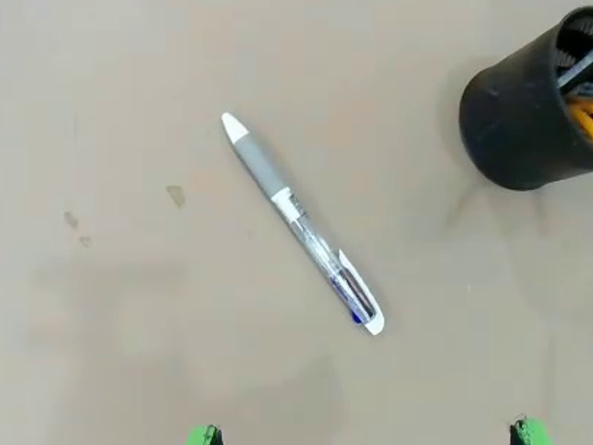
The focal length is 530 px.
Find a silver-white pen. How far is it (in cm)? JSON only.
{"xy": [303, 225], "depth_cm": 27.4}
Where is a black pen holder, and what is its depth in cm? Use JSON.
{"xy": [525, 103], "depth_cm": 23.6}
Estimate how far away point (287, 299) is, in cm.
28.1
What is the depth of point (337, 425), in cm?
28.9
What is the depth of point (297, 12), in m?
0.273
